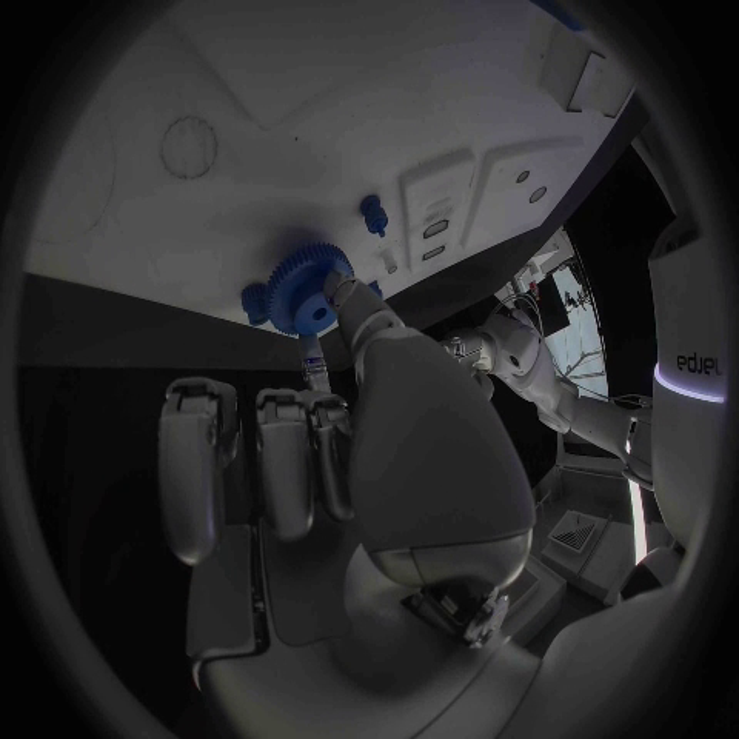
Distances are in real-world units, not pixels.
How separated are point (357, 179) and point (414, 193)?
3.9cm

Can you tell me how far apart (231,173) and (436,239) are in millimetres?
166

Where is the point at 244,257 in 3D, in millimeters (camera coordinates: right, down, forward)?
(-76, -56, 110)

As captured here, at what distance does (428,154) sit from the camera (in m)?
0.093

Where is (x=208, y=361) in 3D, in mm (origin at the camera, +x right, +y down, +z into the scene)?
(-181, -7, 200)

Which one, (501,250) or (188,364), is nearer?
(188,364)

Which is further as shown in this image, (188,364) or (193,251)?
(188,364)

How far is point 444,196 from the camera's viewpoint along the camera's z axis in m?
0.122

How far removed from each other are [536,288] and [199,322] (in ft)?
5.983

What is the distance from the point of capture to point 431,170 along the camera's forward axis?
0.331ft

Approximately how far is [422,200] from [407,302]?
220mm

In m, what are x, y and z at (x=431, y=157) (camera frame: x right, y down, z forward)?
(0.040, -0.102, 0.096)

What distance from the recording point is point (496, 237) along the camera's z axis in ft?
0.698

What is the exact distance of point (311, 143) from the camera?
0.069 m

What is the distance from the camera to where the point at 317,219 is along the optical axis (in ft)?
0.372

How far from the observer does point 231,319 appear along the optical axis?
15.8cm

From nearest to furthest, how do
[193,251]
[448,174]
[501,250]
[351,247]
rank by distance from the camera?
[193,251] < [448,174] < [351,247] < [501,250]

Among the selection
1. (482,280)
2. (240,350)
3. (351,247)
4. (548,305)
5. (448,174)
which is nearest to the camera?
(448,174)

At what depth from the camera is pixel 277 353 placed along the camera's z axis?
28.2 centimetres

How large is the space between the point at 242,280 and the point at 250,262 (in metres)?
0.016

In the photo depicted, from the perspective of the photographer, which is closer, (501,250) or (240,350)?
(240,350)

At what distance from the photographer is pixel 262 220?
0.095 m

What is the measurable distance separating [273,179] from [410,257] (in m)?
0.143
